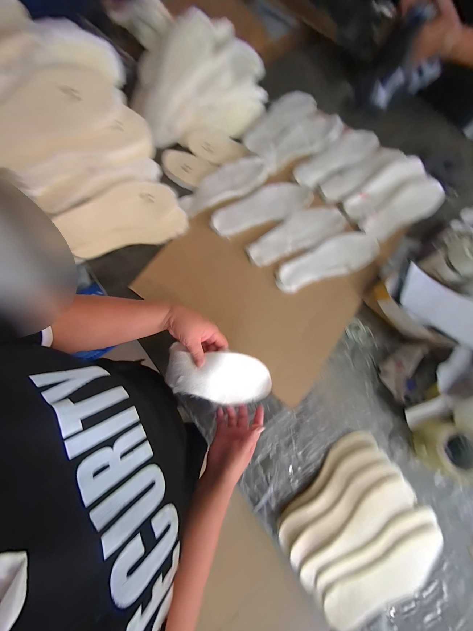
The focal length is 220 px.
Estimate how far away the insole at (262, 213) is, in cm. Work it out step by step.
Endpoints: (216, 233), (307, 188)
Actual span ≈ 27.7 cm
Apparent span = √((307 − 216)² + (233 − 188)²) = 102 px
Distance = focal length × actual span ÷ apparent span = 220 × 27.7 ÷ 102 = 59.7 cm
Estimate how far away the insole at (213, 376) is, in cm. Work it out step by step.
Endpoints: (166, 368), (271, 386)
Actual span ≈ 20.2 cm
Apparent span = √((271 − 166)² + (386 − 368)²) = 107 px
Distance = focal length × actual span ÷ apparent span = 220 × 20.2 ÷ 107 = 41.5 cm
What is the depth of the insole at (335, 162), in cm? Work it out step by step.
Endpoints: (295, 180), (374, 133)
Actual span ≈ 26.8 cm
Apparent span = √((374 − 295)² + (180 − 133)²) = 92 px
Distance = focal length × actual span ÷ apparent span = 220 × 26.8 ÷ 92 = 64.1 cm
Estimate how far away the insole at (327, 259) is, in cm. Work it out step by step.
Endpoints: (275, 278), (378, 242)
Actual span ≈ 29.1 cm
Apparent span = √((378 − 275)² + (278 − 242)²) = 109 px
Distance = focal length × actual span ÷ apparent span = 220 × 29.1 ÷ 109 = 58.7 cm
